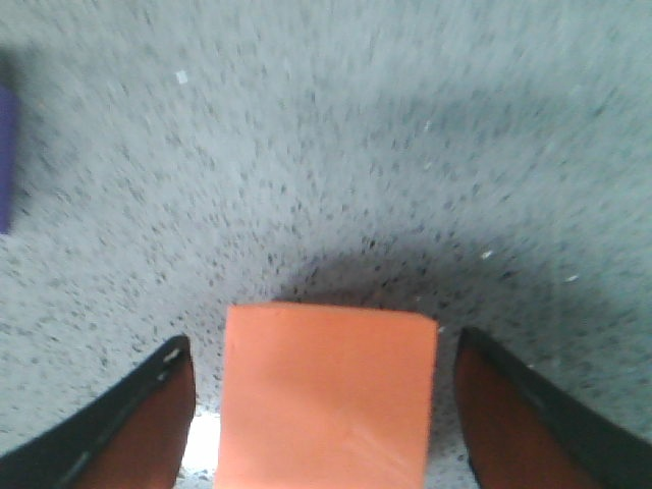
If you stretched a string from the surface at (481, 172) straight to the surface at (448, 234), how long would it be? [cm] Answer: 2.8 cm
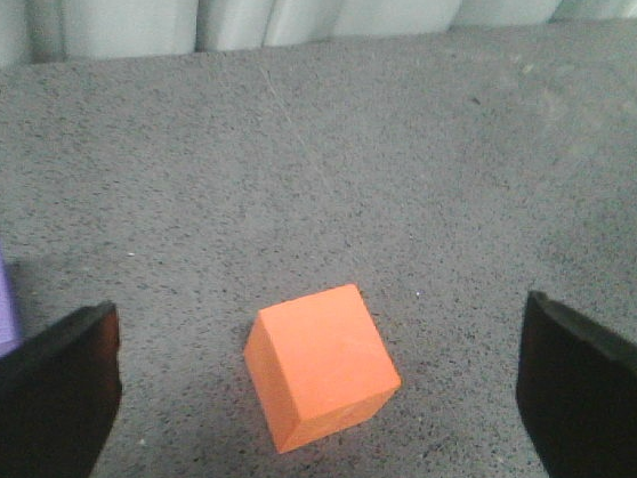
If you stretched a string from the surface at (177, 231) straight to the surface at (413, 221), how long would it be? [cm] Answer: 18.4 cm
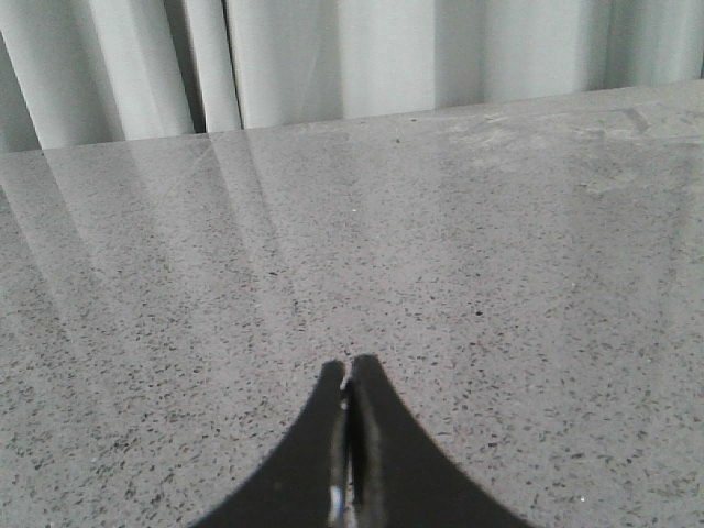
If you stretched a string from the surface at (273, 96) straight to the surface at (204, 97), how long would it be? [cm] Answer: 8.1 cm
